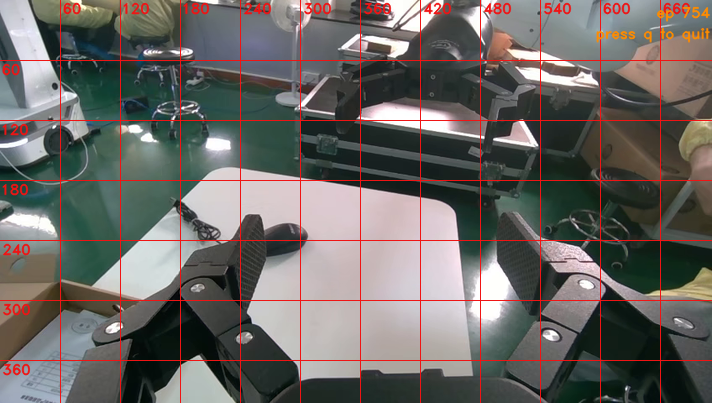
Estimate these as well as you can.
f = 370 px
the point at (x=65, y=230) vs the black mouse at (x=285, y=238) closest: The black mouse at (x=285, y=238).
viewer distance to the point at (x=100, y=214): 6.0 feet.
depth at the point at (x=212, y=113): 9.6 feet.
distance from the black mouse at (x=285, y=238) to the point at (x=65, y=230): 5.4 feet.
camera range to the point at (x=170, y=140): 8.2 feet.
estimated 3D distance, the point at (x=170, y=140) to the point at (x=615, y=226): 9.3 feet.
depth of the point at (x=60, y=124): 7.0 feet.
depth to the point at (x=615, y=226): 6.6 feet.
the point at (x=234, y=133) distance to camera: 8.7 feet.
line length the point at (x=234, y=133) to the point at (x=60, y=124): 3.3 feet.
